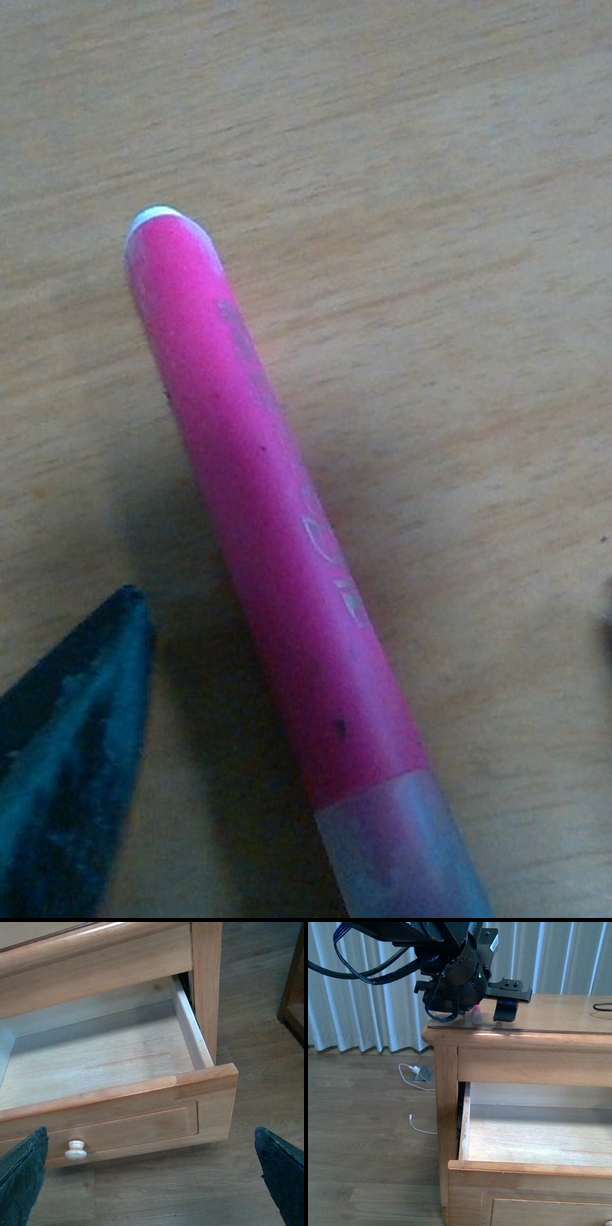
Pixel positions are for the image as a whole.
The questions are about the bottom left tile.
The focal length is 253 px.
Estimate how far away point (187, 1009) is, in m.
0.35
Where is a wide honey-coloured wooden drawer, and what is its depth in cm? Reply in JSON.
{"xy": [132, 1122], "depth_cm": 27.0}
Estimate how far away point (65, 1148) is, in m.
0.31
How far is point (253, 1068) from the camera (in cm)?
72.0
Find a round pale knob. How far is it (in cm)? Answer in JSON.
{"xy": [74, 1150], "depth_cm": 28.3}
